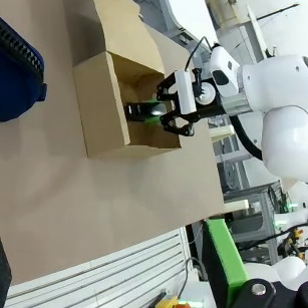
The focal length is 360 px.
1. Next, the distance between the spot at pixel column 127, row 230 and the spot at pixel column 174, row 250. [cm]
48.5 cm
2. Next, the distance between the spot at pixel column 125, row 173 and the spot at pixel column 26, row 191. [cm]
28.2 cm
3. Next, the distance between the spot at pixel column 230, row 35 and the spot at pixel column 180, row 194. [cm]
358.6 cm
